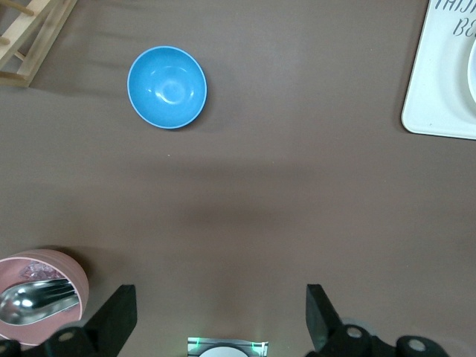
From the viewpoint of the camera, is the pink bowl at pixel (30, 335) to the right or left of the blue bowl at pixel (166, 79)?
Left.
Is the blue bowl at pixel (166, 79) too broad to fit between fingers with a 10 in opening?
No.
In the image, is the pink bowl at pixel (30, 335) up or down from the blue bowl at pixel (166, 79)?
Down.
